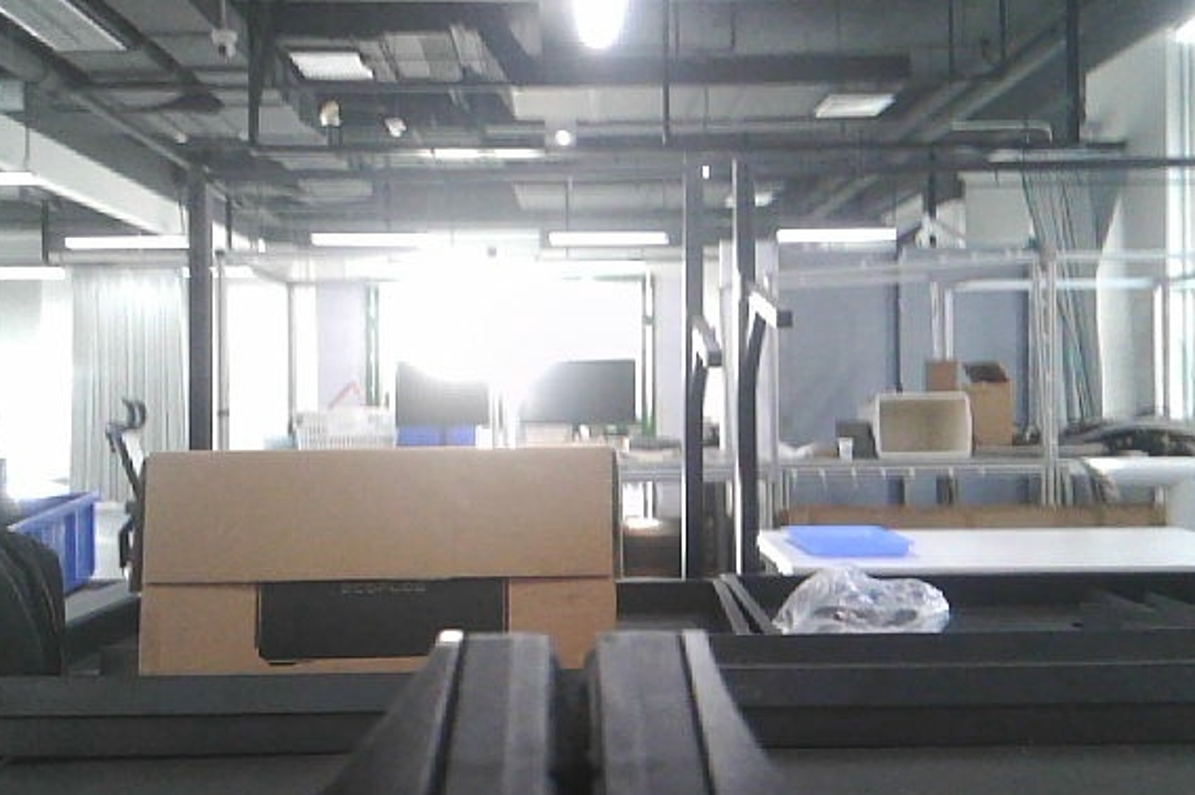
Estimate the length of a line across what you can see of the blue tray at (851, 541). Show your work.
True span ≈ 27.0 cm
Edge pixels: (790, 541), (909, 541)
Span in the image = 909 - 790 = 119 px
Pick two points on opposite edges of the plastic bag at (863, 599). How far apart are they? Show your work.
True span ≈ 25.3 cm
Edge pixels: (787, 600), (943, 598)
Span in the image = sqrt((943 - 787)^2 + (600 - 598)^2) = 156 px
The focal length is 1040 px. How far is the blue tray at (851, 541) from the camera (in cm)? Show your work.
Distance from the camera = focal length * true span / span in the image = 1040 * 27.0 / 119 = 236.0 cm
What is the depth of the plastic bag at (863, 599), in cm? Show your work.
Distance from the camera = focal length * true span / span in the image = 1040 * 25.3 / 156 = 168.7 cm
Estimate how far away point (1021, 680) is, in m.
1.012
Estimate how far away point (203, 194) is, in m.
2.066
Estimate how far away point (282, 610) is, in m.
1.053
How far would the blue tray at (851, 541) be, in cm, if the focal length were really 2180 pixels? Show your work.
Distance from the camera = focal length * true span / span in the image = 2180 * 27.0 / 119 = 494.6 cm
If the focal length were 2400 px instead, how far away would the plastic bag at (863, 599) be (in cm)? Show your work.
Distance from the camera = focal length * true span / span in the image = 2400 * 25.3 / 156 = 389.2 cm
